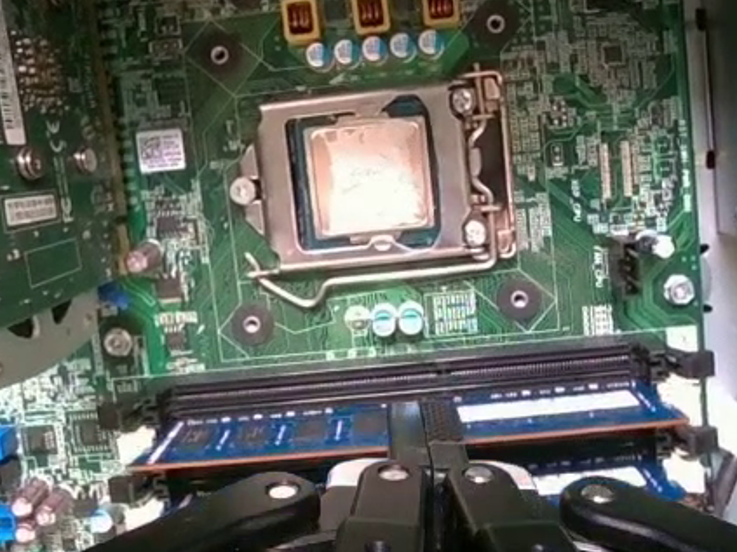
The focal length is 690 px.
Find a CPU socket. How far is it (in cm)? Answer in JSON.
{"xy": [373, 187], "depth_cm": 18.4}
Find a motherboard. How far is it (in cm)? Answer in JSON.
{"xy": [312, 74], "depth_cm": 18.5}
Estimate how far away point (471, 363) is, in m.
0.188
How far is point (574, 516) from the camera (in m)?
0.105
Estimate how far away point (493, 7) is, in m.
0.183
